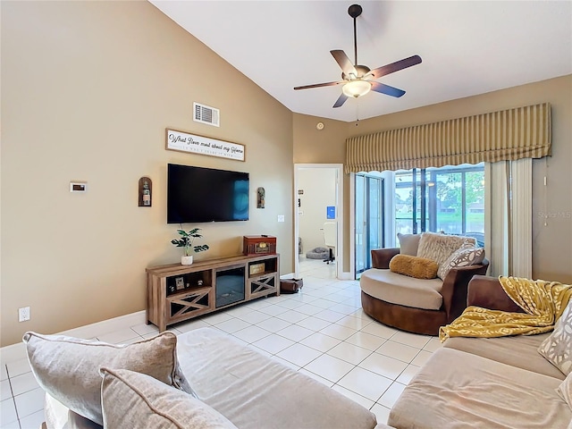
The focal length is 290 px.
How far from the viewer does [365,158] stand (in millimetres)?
4988

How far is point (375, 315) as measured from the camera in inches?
133

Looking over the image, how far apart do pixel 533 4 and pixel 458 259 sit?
2438 millimetres

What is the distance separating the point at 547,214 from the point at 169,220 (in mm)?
4614

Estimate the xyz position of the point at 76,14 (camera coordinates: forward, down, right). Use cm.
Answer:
(283, -197, -207)

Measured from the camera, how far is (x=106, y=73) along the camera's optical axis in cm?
304

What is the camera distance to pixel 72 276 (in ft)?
9.37

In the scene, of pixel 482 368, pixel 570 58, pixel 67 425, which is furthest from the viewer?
pixel 570 58

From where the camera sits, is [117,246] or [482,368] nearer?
[482,368]

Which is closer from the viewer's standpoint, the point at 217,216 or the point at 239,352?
the point at 239,352

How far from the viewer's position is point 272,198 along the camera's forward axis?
4.88m

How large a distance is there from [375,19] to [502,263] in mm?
3401

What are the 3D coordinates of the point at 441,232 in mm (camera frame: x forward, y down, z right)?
(4230, 270, 2297)

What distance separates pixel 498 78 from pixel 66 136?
4.94 meters

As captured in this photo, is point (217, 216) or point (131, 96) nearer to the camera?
point (131, 96)

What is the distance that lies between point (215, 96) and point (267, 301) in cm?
302

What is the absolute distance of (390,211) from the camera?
563 centimetres

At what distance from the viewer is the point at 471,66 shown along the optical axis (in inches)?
135

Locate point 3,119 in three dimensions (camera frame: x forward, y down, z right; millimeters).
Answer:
(2447, -811, -2410)

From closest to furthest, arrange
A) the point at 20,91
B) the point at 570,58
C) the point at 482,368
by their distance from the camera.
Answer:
the point at 482,368 → the point at 20,91 → the point at 570,58

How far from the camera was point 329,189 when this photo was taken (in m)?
7.64

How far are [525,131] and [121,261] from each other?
5.02 metres

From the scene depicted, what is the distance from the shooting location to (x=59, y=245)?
277cm
